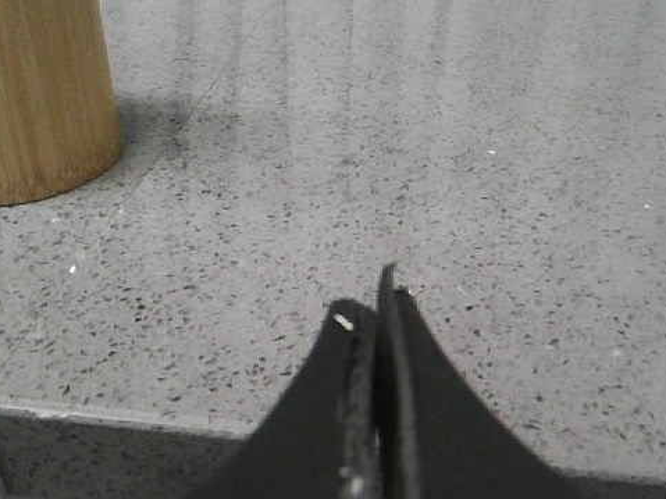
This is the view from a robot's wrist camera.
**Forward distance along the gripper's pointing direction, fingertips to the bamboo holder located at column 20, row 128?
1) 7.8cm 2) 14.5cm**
2

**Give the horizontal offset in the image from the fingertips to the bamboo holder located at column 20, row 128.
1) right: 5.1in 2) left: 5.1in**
2

